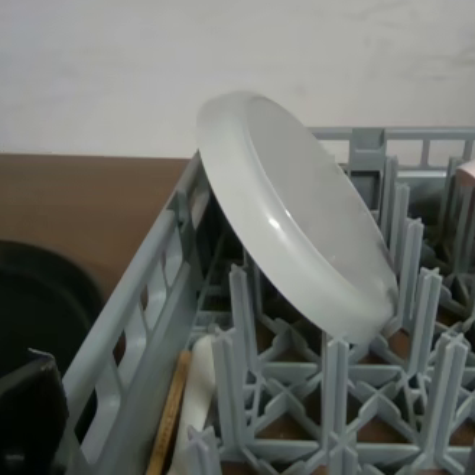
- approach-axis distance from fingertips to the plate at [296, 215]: 15 cm
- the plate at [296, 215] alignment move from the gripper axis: right by 1 cm, then down by 3 cm
